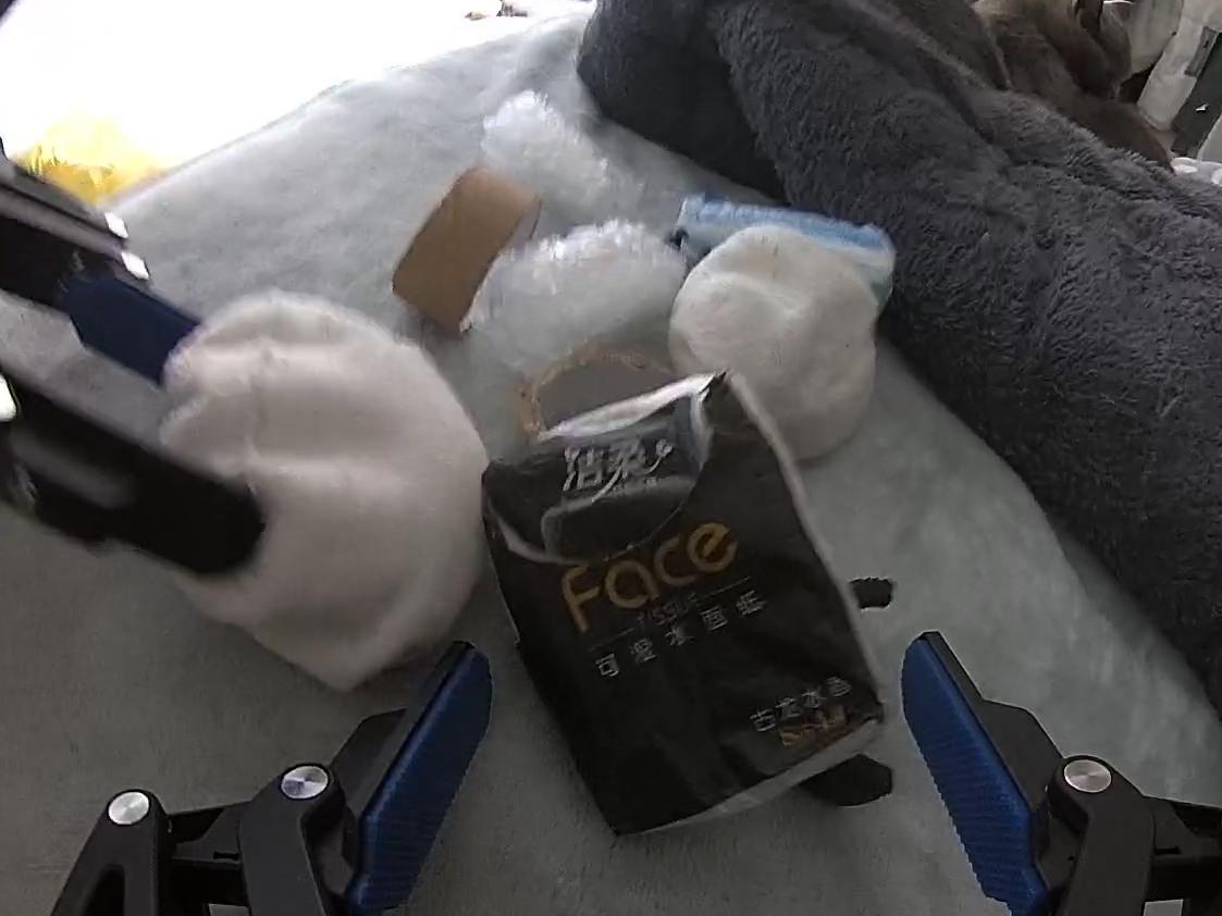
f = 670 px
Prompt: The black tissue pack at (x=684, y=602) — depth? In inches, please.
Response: Looks like 4.4 inches.

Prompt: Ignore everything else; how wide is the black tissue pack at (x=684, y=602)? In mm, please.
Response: It measures about 56 millimeters.

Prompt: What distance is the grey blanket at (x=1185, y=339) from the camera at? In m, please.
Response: Roughly 0.198 meters.

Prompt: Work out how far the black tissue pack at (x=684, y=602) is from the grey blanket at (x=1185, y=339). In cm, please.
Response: Best guess: 21.5 centimeters.

